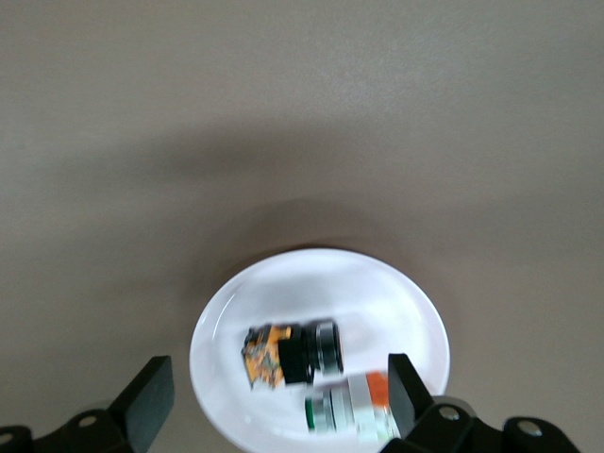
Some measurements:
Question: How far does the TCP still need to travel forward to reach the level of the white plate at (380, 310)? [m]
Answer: About 0.099 metres

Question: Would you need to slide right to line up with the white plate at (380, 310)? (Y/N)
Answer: Y

